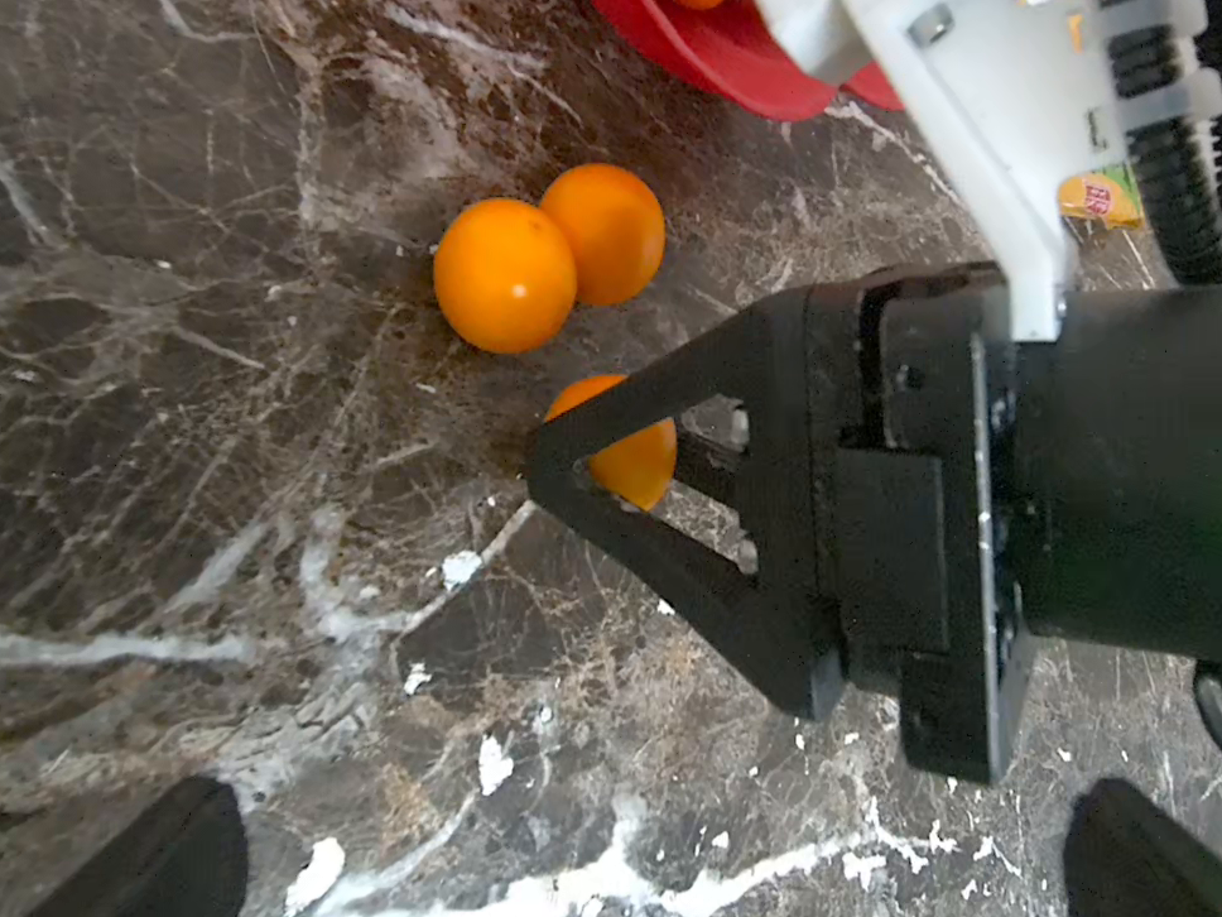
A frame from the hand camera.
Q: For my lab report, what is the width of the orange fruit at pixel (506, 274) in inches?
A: 1.2 inches.
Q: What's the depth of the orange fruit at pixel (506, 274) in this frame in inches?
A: 7.2 inches.
